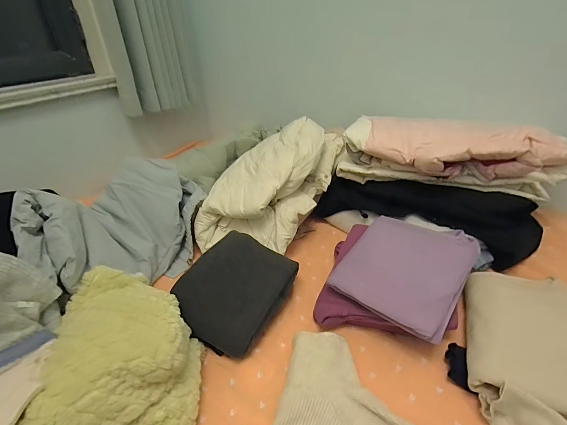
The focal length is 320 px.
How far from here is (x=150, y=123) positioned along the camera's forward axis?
1.20 metres

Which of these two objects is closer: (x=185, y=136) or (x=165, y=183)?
(x=165, y=183)

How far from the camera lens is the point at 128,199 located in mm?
845

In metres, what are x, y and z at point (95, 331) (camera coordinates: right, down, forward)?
(-0.305, 0.193, 0.506)

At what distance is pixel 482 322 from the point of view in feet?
1.96

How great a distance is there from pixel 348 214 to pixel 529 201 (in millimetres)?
410

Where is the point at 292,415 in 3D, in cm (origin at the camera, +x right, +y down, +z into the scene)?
(1.4, 33.1, 51.6)

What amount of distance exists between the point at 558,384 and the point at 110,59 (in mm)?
1434

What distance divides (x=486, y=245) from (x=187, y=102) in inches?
44.10

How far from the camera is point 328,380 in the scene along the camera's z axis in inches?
21.74

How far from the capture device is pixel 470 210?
76.3cm

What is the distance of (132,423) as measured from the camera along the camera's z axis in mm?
457

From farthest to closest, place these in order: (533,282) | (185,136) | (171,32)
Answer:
(185,136) → (171,32) → (533,282)

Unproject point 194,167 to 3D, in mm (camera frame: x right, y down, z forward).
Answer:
(-291, -146, 1028)

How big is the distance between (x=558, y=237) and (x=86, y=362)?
1050mm

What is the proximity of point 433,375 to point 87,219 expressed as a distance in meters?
0.80

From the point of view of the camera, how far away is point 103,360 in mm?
461

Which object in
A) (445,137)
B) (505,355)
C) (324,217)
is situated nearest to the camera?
(505,355)

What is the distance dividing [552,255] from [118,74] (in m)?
1.39

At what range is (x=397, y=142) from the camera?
77.9cm

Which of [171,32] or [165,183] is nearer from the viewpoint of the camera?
[165,183]

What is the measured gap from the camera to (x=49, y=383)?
435 mm

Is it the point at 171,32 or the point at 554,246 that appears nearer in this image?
the point at 554,246
